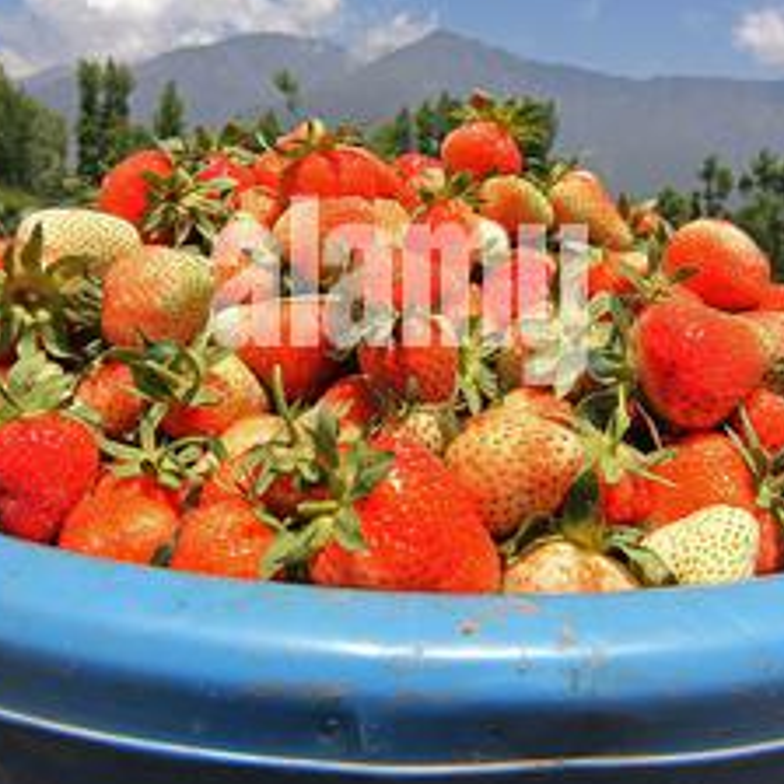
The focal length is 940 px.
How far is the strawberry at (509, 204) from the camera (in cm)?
30.8
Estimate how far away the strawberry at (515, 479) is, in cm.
20.1
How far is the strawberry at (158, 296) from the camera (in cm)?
23.7
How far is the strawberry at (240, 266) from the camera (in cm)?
25.4
